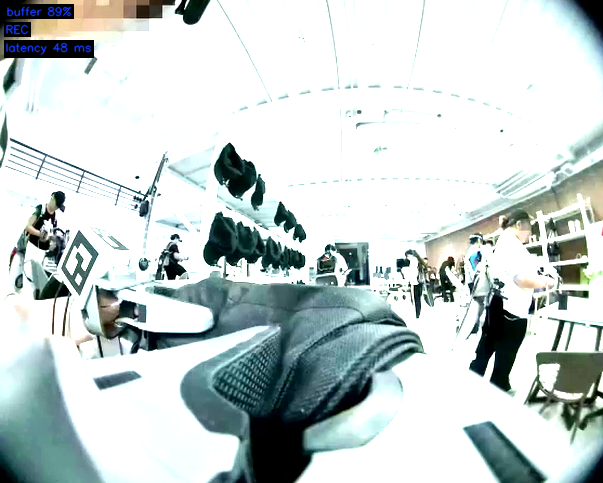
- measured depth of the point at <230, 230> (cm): 69.8
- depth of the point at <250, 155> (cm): 236.7
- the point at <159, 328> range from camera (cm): 10.1
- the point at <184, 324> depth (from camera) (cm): 11.2
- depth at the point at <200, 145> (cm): 83.0
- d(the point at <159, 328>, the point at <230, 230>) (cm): 64.3
